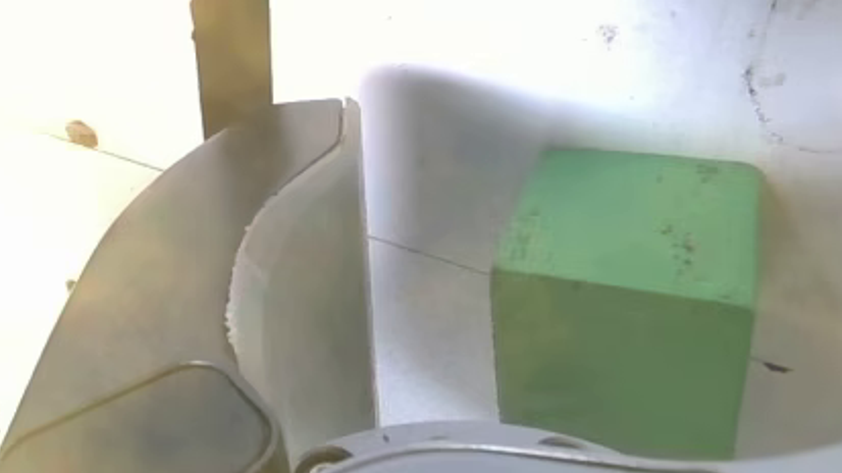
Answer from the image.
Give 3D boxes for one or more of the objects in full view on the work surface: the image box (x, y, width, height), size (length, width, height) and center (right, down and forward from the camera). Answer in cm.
green block: [491, 151, 269, 308], [3.9, 3.7, 4.0], [3.8, 0.9, 14.9] cm

